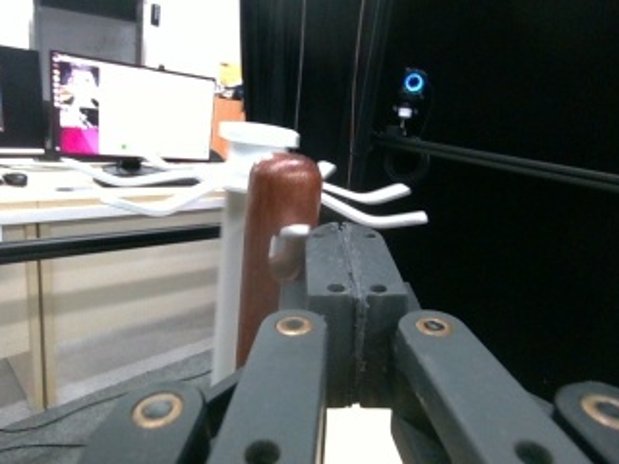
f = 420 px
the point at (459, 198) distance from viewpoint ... 1.31 meters.
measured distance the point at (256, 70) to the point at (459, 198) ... 1.01 meters.
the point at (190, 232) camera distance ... 1.10 meters.
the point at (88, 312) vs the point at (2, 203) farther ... The point at (88, 312).
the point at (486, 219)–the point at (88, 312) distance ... 1.31 meters.
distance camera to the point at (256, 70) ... 1.77 meters.
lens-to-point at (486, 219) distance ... 1.25 meters.
